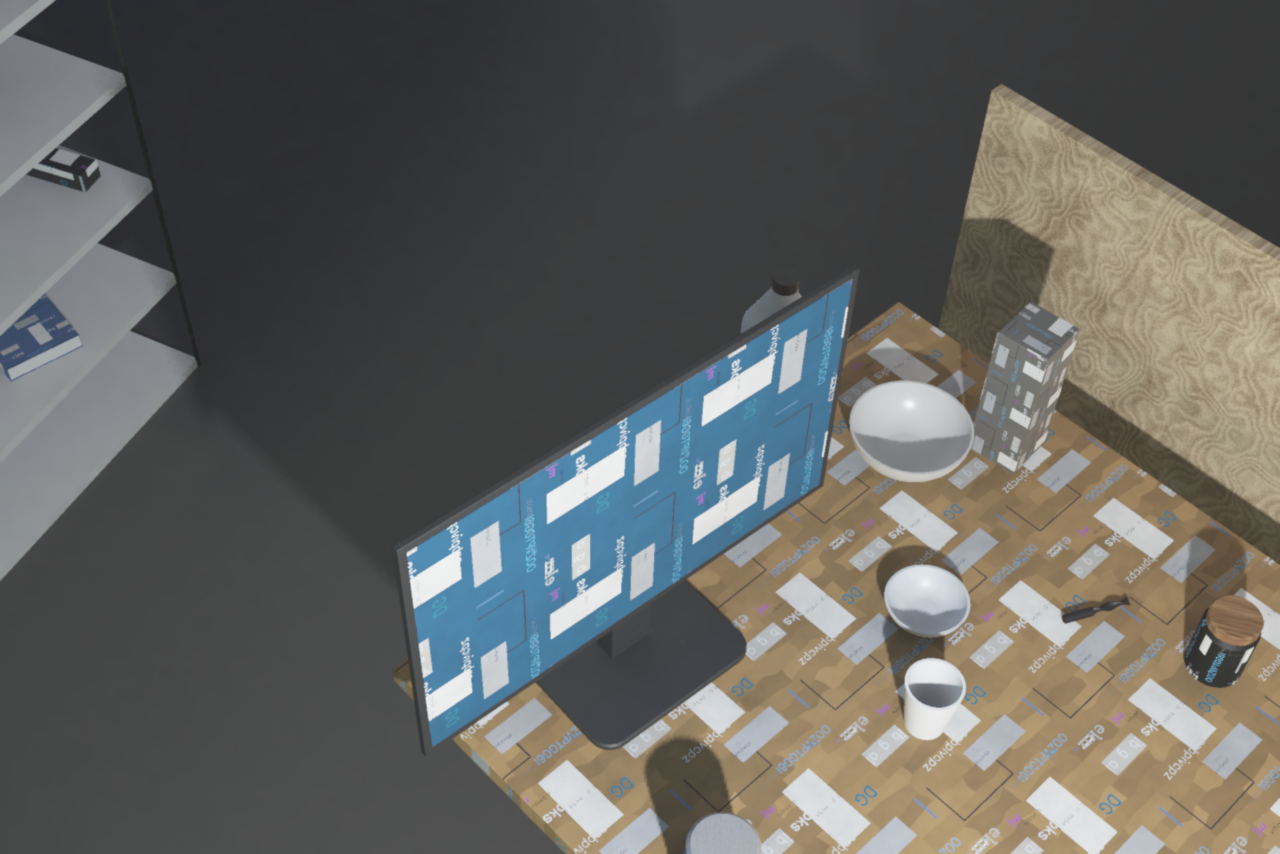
* **farther from lens, the jar at (1224, 641) or the bowl at (911, 430):** The bowl
* **distance from camera to the point at (1222, 119):** 3.72 meters
* **which nearer the point at (9, 180) vs the point at (1110, 556):** The point at (1110, 556)
